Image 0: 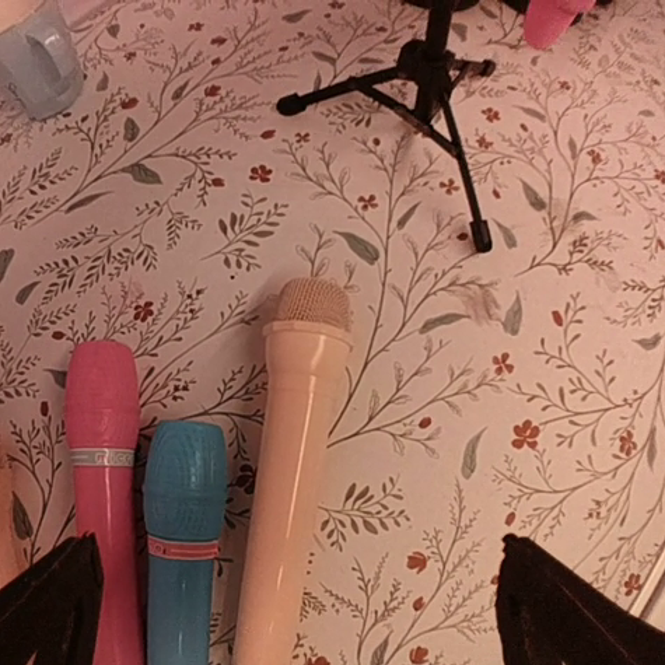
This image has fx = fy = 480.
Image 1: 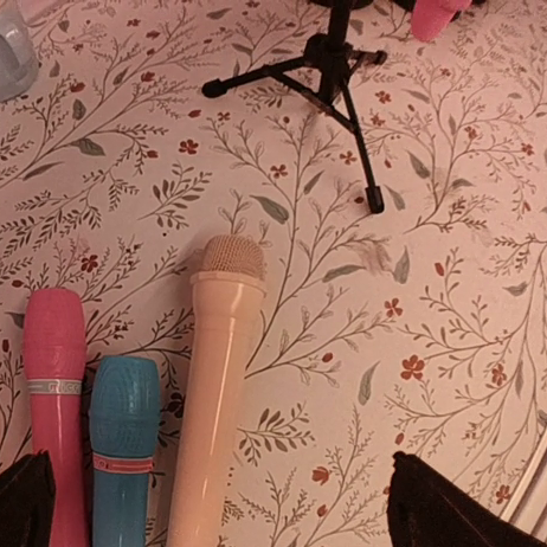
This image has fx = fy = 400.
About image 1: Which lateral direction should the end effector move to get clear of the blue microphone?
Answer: right
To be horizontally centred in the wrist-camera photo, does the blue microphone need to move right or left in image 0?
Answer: right
